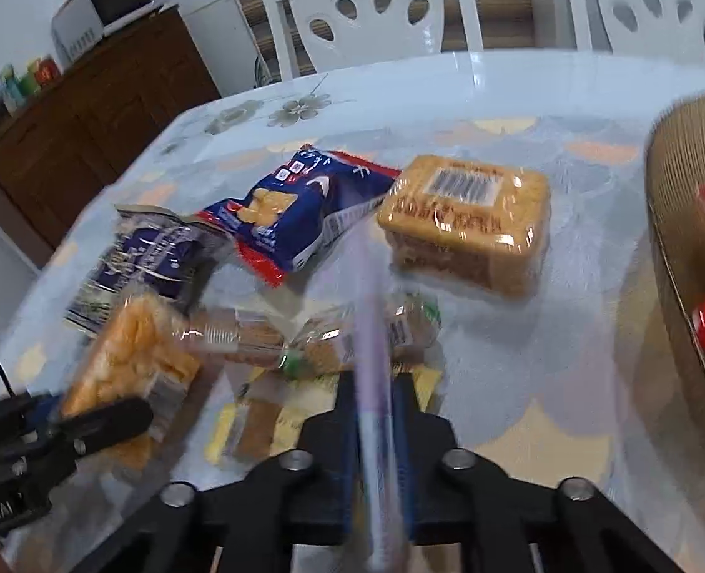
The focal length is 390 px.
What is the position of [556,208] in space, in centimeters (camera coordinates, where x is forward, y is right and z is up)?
(18.7, 11.1, 4.3)

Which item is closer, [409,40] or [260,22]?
[409,40]

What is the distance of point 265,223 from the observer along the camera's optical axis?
19.5cm

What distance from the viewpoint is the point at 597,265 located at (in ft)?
0.518

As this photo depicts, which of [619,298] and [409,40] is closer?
[619,298]

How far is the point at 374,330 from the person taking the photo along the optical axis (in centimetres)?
13.1

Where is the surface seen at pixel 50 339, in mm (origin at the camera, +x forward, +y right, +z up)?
(262, -267, -46)

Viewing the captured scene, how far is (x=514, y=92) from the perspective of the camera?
30.1 cm

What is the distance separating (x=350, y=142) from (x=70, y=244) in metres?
0.337

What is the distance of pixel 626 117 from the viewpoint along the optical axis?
0.785 ft

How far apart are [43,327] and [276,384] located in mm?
294

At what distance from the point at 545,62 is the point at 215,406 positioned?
0.446 metres

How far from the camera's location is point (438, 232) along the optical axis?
0.161 metres

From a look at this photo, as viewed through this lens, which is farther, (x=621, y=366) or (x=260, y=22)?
(x=260, y=22)

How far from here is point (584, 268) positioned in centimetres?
16.0

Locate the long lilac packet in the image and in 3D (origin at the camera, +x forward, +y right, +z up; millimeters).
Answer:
[371,342], at (126, 6, -19)

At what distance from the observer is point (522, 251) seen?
5.59 inches

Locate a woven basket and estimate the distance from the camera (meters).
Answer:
[676, 231], 0.082 meters

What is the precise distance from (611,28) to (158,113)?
1520 millimetres
